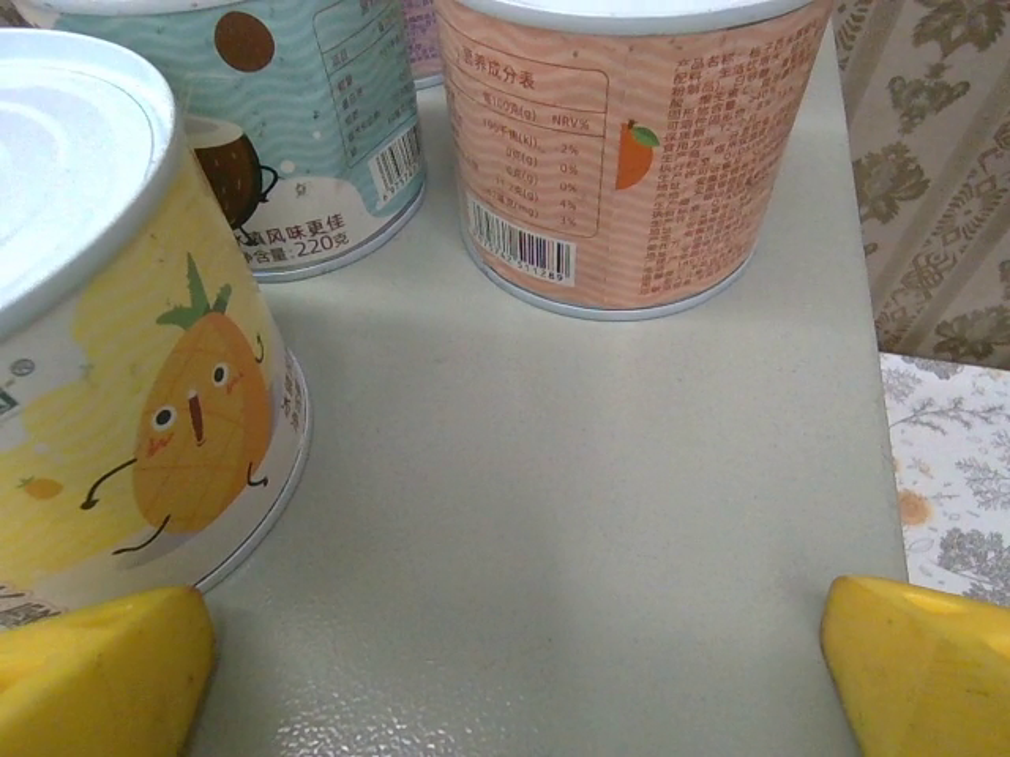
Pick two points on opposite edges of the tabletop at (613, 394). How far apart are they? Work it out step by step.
Real size: about 11.4 cm
Edge pixels: (311, 394), (882, 394)
Size in pixels = 882 - 311 = 571 px
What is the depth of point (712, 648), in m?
0.09
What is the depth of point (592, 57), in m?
0.09
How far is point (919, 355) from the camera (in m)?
0.58
